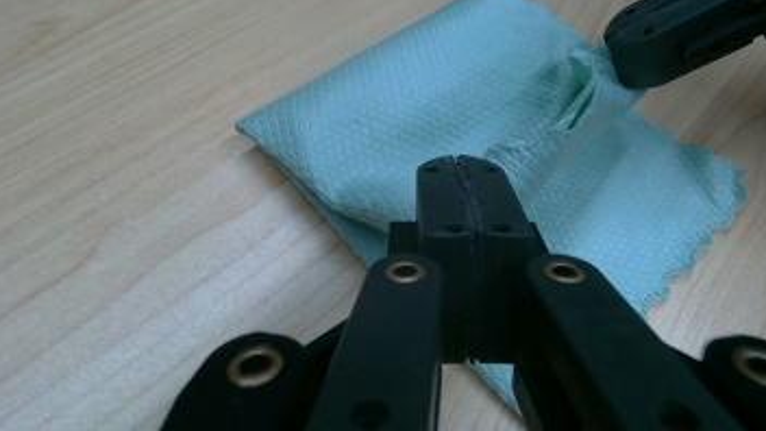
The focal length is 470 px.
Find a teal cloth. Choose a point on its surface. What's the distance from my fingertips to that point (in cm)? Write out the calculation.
Where the fingertips would meet: at (449, 201), depth ≈ 11.4 cm
Teal cloth: at (488, 85), depth ≈ 17.1 cm
Forward = object depth - fingertip depth = 17.1 - 11.4 = 5.7 cm
Right of the fingertips ≈ 1.9 cm
Down from the fingertips ≈ -3.8 cm
Distance = √(forward² + right² + down²) = √(5.7² + 1.9² + (-3.8)²) = 7.1 cm
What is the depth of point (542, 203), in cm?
16.4
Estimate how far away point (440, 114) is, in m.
0.162
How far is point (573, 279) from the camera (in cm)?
7.0
